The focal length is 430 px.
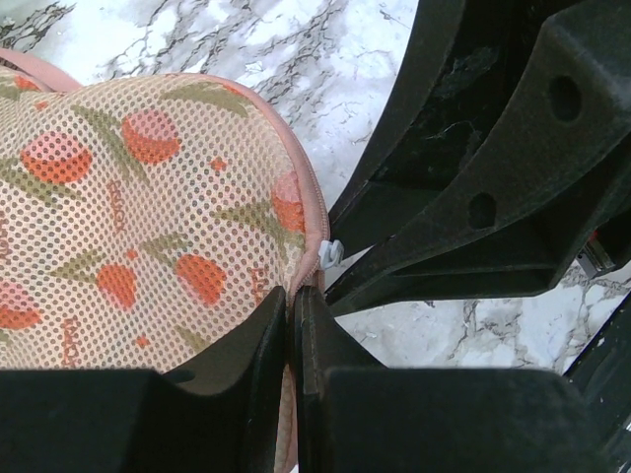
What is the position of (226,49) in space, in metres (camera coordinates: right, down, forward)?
(-0.056, -0.118, 0.270)

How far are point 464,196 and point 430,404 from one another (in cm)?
7.7

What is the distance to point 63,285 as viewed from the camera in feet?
0.59

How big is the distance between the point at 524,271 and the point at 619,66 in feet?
0.30

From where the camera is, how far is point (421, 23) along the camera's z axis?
0.11 m

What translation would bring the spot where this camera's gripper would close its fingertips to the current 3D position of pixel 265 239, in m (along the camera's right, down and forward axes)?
(-0.010, -0.019, 0.004)

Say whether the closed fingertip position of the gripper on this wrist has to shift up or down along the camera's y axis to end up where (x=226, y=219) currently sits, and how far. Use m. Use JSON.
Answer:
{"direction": "up", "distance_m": 0.027}

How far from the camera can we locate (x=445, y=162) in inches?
5.23

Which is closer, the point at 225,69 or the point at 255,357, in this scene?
the point at 255,357

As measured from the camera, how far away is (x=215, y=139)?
0.529 feet

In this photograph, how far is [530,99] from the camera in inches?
3.04

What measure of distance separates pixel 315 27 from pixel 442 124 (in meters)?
0.20

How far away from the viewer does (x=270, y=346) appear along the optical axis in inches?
3.54

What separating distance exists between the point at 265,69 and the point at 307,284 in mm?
180

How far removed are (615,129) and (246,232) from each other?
0.12m

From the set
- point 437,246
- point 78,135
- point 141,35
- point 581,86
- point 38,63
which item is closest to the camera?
point 581,86

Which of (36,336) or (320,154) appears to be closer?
(36,336)

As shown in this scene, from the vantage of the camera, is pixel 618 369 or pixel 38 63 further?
pixel 618 369

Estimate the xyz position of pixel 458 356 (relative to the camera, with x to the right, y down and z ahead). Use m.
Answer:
(0.087, 0.072, 0.257)

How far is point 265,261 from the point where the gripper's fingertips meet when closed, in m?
0.01

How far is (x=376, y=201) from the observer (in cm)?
14.2

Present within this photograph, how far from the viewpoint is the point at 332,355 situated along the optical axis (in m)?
0.08

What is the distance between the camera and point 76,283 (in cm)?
17.9

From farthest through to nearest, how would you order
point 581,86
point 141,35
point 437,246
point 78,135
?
point 141,35, point 78,135, point 437,246, point 581,86

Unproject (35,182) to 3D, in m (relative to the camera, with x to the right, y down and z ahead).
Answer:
(-0.116, -0.022, 0.176)

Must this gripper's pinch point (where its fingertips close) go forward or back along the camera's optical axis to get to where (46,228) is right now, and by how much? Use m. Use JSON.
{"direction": "forward", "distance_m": 0.028}

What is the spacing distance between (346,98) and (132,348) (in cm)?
19.4
